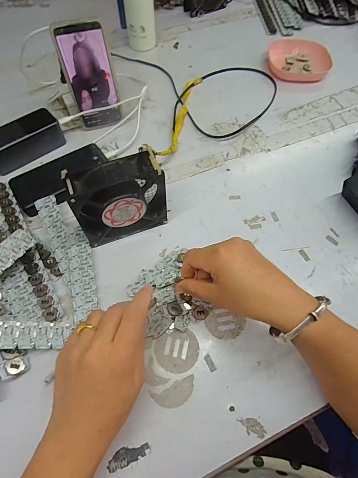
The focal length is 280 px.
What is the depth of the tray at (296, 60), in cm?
63.7
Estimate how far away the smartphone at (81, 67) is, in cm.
48.0
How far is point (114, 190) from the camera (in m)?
0.362
